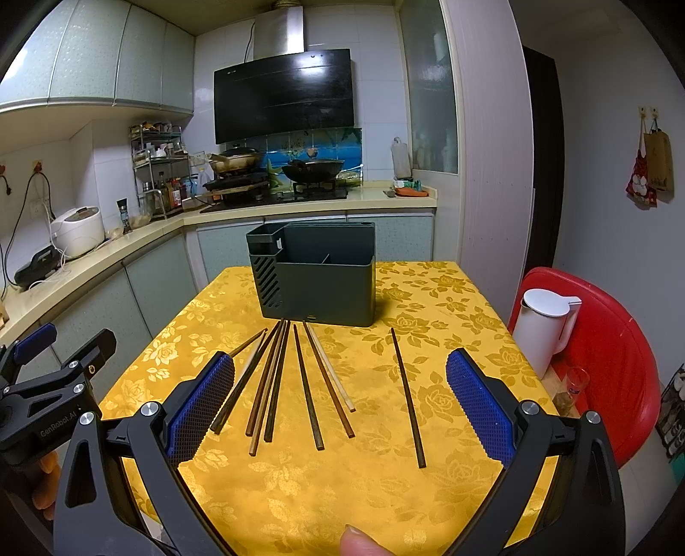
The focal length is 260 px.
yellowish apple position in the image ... not in this picture
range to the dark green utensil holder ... 16.5 inches
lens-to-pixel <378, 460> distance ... 8.8 inches
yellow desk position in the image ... <450, 300>
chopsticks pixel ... <306, 387>
